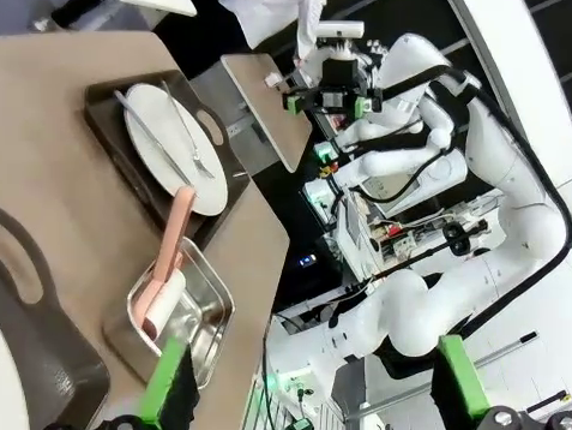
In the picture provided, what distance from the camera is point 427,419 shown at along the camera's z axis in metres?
2.40

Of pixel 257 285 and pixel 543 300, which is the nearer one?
pixel 257 285

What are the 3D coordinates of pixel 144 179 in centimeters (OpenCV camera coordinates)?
(-20.2, -5.1, 60.0)

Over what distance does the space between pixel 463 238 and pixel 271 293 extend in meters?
1.25

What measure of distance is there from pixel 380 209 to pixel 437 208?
181.3 centimetres

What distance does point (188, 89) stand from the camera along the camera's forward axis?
2.860 feet

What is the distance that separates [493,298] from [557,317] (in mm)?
2583

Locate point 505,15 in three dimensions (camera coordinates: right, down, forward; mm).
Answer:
(2123, -1986, 3589)

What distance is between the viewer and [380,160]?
6.043 ft

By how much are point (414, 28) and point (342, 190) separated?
2820mm

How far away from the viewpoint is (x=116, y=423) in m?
0.10

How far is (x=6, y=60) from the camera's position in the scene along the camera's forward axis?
445 mm

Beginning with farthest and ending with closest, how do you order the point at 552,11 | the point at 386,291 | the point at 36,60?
the point at 552,11, the point at 386,291, the point at 36,60

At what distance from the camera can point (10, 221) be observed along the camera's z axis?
36.1cm

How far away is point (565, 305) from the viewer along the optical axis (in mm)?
2763

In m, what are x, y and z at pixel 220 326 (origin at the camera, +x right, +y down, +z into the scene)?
(-0.084, 0.139, 0.533)

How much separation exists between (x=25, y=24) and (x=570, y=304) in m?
3.89

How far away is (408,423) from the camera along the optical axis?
246.0 cm

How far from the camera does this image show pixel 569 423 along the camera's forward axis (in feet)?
0.27

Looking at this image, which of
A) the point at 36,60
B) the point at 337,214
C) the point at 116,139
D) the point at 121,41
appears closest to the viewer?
the point at 36,60

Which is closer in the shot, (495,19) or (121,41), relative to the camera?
(121,41)

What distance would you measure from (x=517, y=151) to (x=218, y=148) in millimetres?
582

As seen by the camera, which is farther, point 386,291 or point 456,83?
point 386,291
